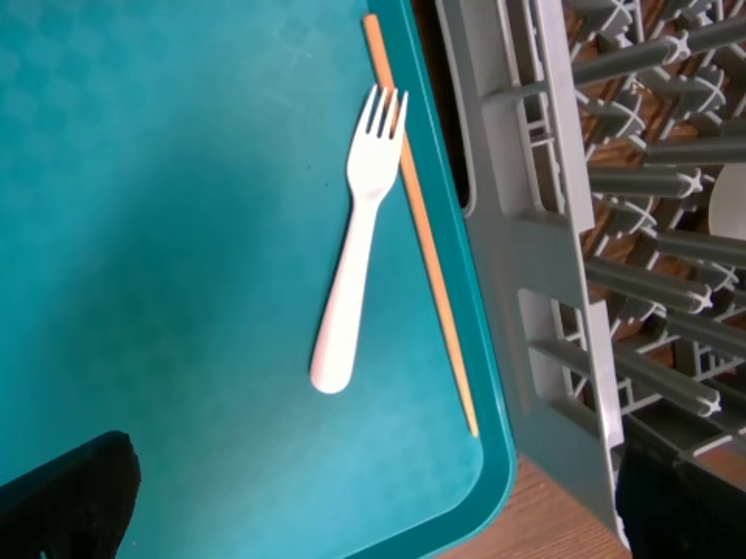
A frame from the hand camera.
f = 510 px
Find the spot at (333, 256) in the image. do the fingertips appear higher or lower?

Lower.

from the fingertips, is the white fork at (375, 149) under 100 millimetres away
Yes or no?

No.

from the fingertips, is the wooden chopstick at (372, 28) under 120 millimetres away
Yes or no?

No.

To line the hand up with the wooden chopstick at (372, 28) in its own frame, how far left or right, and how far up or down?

Left 3 millimetres, up 75 millimetres.

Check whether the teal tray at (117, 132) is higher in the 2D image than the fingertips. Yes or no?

Yes.

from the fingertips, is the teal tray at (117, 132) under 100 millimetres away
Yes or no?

No.

